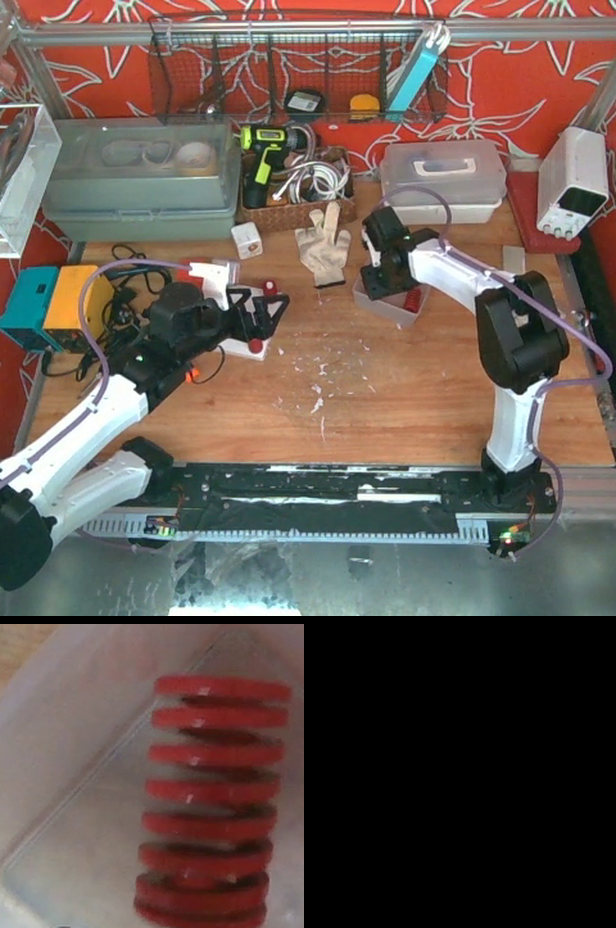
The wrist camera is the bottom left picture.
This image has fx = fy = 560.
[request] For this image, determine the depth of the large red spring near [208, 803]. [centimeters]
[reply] 11.1 centimeters
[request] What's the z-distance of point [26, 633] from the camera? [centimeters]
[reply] 13.9 centimeters
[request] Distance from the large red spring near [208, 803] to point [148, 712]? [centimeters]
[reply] 3.7 centimeters
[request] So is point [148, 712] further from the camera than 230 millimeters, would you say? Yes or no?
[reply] no
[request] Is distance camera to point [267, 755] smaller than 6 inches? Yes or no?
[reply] yes
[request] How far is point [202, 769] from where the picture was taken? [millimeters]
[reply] 112 millimeters
